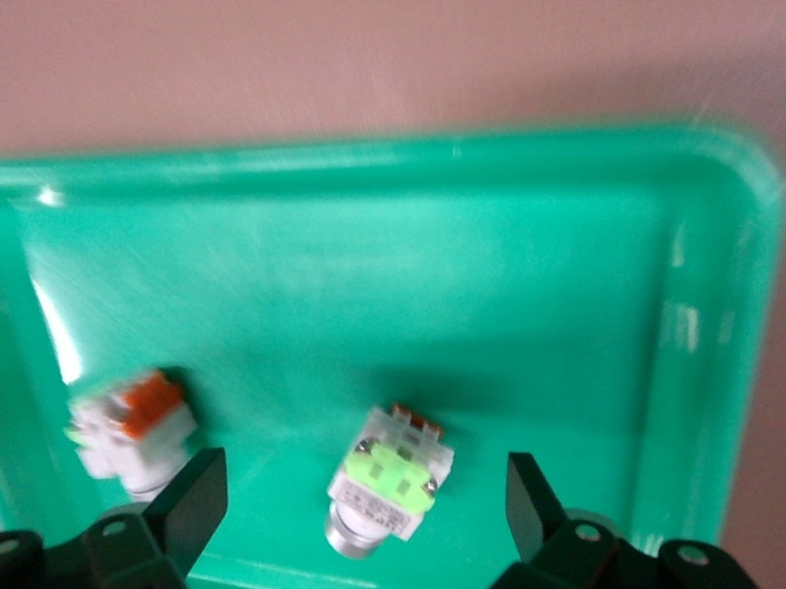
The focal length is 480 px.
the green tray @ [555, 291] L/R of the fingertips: right
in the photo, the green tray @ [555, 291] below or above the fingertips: above
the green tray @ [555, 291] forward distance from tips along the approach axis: 1.4 centimeters
